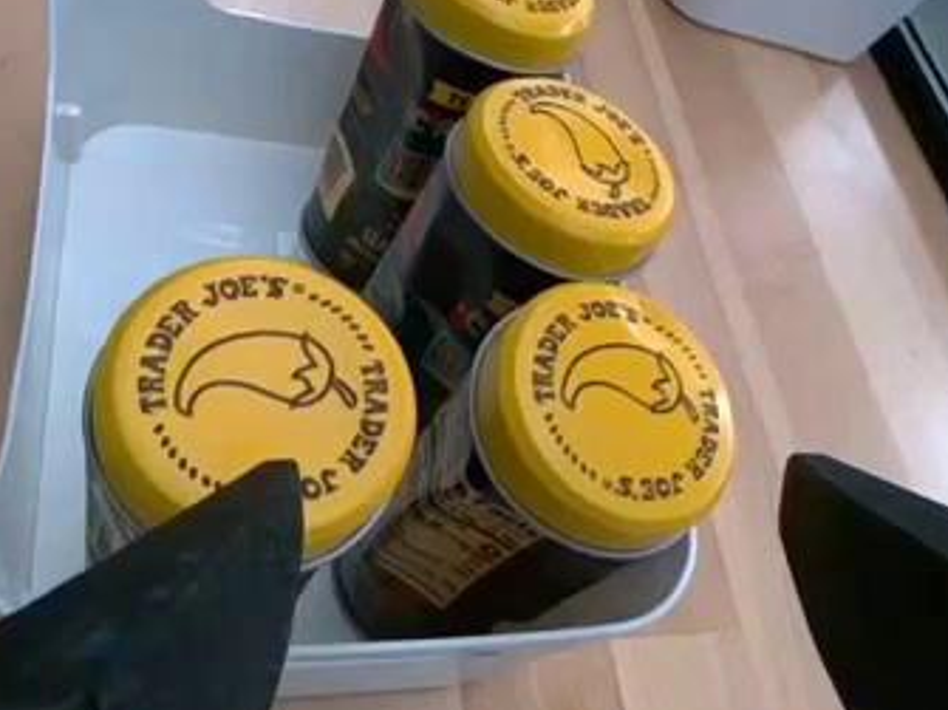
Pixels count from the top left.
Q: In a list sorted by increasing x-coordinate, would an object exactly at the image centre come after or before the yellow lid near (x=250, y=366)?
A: after
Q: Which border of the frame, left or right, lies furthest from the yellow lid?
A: right
